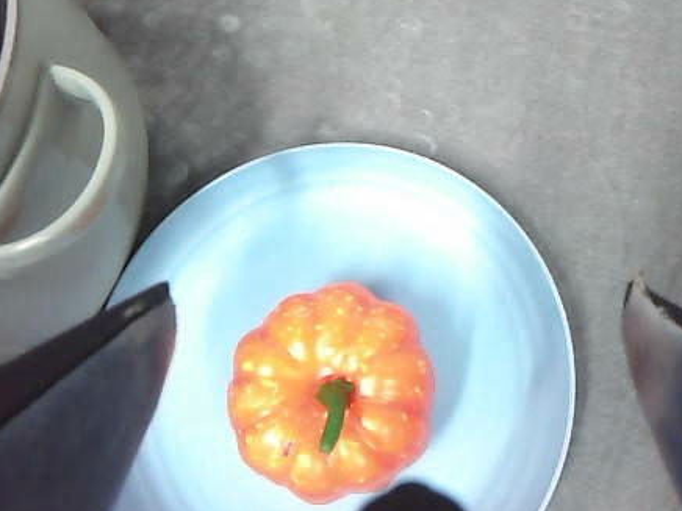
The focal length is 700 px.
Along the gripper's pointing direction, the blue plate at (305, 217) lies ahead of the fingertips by 187 millimeters.
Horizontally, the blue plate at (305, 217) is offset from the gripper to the left.
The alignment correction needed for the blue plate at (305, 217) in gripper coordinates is 44 millimeters left and 71 millimeters down.
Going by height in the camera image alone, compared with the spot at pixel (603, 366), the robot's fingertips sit higher.
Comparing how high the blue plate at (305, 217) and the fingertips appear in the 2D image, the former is higher.
